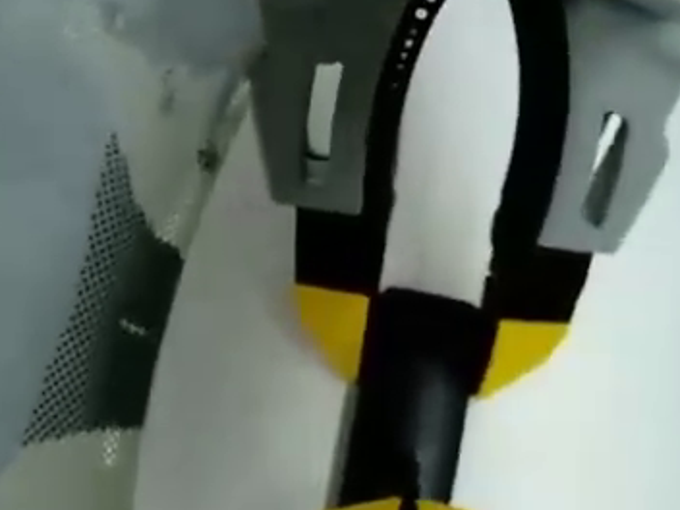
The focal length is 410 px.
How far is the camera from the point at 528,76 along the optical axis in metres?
0.077

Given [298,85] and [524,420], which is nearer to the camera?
[298,85]

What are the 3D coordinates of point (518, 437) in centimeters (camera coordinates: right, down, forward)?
(6.5, 6.7, 12.9)

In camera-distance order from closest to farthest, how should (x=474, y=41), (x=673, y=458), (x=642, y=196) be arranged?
(x=642, y=196)
(x=673, y=458)
(x=474, y=41)

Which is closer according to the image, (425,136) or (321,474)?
(321,474)

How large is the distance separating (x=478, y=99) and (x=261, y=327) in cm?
14.6

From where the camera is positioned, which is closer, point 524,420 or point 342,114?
point 342,114

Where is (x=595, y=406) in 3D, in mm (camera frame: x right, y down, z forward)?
(99, 58, 129)

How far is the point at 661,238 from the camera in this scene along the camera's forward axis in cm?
15.1

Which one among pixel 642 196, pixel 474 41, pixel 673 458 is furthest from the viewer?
pixel 474 41

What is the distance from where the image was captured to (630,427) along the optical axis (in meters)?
0.124

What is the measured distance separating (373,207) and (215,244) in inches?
3.59

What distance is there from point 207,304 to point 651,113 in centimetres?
15.8

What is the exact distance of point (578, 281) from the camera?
9.1 centimetres

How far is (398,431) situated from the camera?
12.0cm

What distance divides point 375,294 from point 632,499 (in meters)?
0.138

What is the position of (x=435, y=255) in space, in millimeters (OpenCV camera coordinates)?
(37, 0, 157)

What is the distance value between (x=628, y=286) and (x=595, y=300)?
20mm

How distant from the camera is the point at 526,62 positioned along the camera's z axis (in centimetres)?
7.6

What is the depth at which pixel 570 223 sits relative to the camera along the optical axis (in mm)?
82

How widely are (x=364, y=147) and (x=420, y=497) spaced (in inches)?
4.14

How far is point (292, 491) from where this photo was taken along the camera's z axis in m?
0.130

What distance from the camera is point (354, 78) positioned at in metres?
0.079
